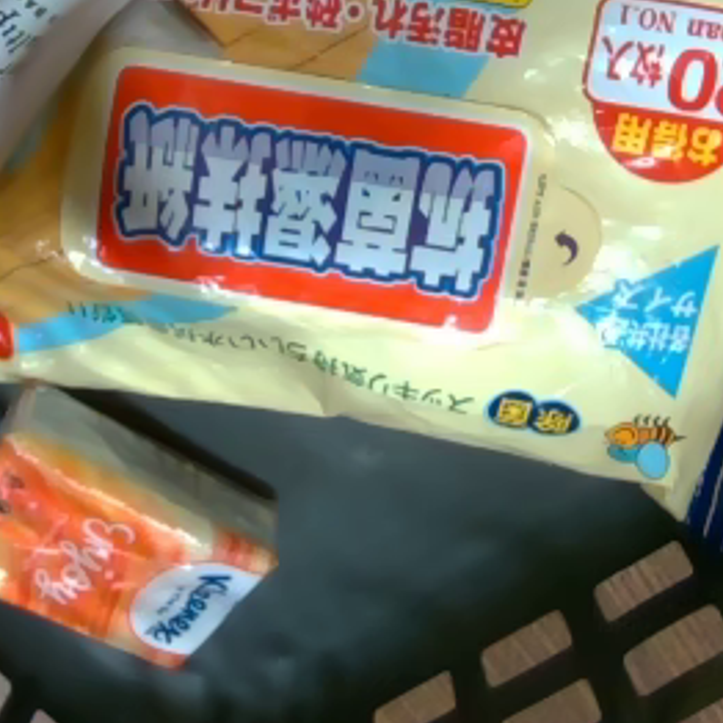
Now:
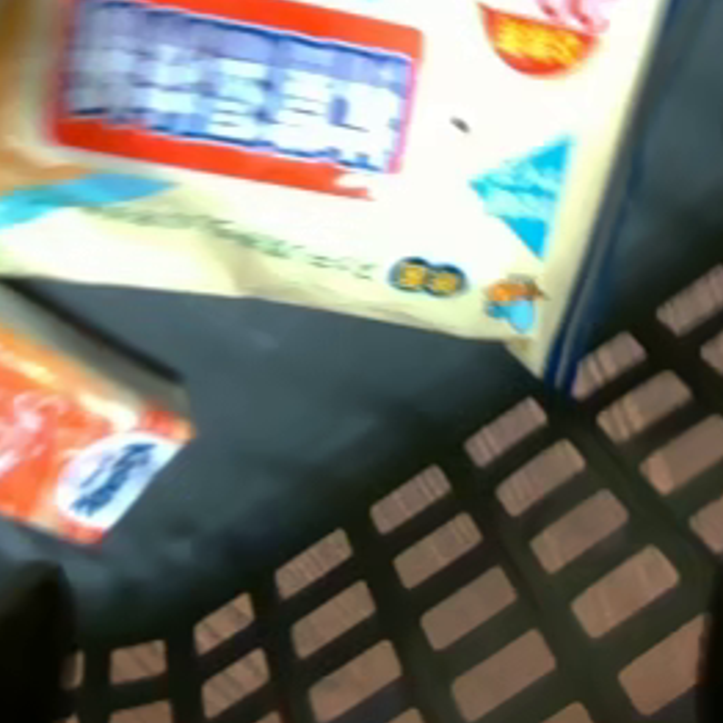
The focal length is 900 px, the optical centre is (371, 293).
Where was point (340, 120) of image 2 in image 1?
[421, 238]
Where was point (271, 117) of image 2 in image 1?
[342, 236]
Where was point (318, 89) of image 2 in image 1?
[395, 204]
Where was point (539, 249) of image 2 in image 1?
[672, 385]
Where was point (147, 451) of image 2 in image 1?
[223, 582]
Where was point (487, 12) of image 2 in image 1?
[601, 107]
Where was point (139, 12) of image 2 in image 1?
[194, 124]
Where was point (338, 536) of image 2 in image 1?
[443, 682]
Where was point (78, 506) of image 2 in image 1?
[155, 632]
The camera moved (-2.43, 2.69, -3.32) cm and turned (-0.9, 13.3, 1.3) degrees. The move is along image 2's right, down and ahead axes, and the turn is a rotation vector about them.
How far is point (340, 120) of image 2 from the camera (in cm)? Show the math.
In image 1: (421, 238)
Lens distortion: small
Without the rotation = (421, 238) rotated by (0.9, -13.3, -1.3) degrees = (209, 224)
Parallax in x = 209 − 340 = -131 px
Pixels from centre = 209 − 371 = -162 px
Depth = (focal length × move right − pixels from centre × move ahead) ÷ parallax = (900 × (-2.43) − (-162) × (-3.32)) ÷ (-131) = (-2187 − 537.84) ÷ (-131) = -2724.84 ÷ (-131) = 20.8 cm
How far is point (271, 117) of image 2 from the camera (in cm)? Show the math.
In image 1: (342, 236)
Lens distortion: small
Without the rotation = (342, 236) rotated by (0.9, -13.3, -1.3) degrees = (126, 223)
Parallax in x = 126 − 271 = -145 px
Pixels from centre = 126 − 371 = -245 px
Depth = (focal length × move right − pixels from centre × move ahead) ÷ parallax = (900 × (-2.43) − (-245) × (-3.32)) ÷ (-145) = (-2187 − 813.4) ÷ (-145) = -3000.4 ÷ (-145) = 20.7 cm
